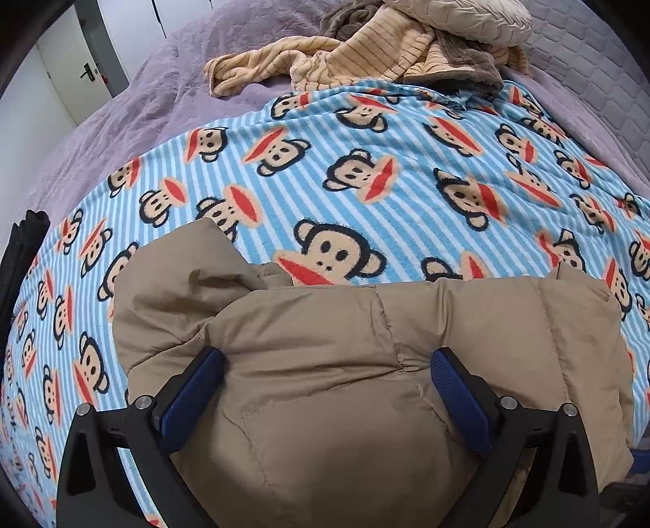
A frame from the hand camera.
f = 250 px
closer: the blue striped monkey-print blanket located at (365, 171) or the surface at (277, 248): The surface at (277, 248)
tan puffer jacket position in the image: (325, 385)
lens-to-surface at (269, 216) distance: 0.225 metres
